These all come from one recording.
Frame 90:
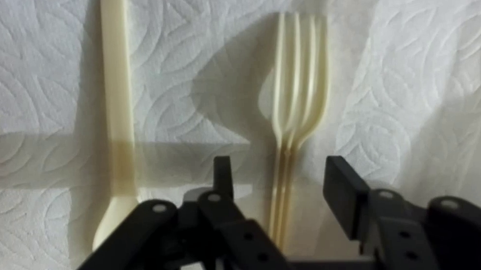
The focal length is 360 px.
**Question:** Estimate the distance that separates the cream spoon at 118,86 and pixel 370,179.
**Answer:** 133 millimeters

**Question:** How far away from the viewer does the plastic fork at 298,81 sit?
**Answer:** 157 millimeters

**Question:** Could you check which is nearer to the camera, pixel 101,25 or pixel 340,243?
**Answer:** pixel 101,25

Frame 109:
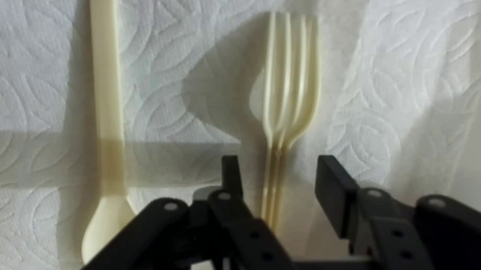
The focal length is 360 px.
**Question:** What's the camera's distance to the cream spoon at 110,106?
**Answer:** 153 millimeters

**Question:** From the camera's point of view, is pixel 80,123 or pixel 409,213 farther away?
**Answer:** pixel 80,123

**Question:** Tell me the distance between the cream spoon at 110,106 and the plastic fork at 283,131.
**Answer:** 79 millimeters

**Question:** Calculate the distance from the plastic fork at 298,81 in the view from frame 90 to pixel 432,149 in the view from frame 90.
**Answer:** 84 millimeters

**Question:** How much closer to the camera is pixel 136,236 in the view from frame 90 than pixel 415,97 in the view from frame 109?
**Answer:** 77 millimeters

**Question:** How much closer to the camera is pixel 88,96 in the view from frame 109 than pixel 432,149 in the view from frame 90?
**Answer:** 33 millimeters

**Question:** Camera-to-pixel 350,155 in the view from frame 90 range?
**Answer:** 183 millimeters

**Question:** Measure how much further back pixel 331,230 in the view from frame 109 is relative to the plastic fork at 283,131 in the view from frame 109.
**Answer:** 31 millimeters

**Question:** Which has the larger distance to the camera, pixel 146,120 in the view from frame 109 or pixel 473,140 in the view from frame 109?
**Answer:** pixel 473,140 in the view from frame 109

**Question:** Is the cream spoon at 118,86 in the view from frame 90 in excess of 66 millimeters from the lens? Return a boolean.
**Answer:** true

